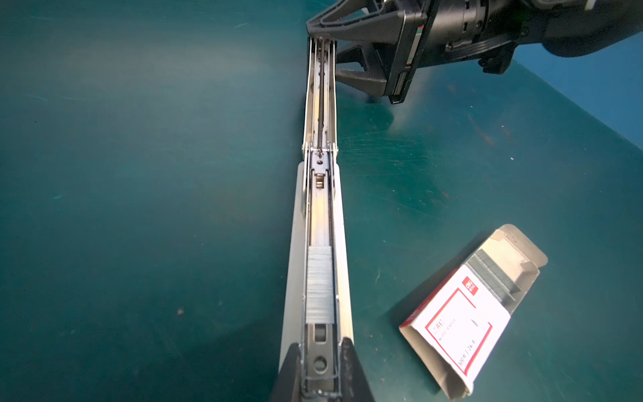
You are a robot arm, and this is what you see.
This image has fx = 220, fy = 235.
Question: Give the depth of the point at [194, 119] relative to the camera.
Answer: approximately 0.18 m

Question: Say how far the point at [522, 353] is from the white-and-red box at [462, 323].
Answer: approximately 0.05 m

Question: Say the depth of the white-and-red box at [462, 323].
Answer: approximately 0.13 m

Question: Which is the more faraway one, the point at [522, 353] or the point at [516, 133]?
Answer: the point at [516, 133]

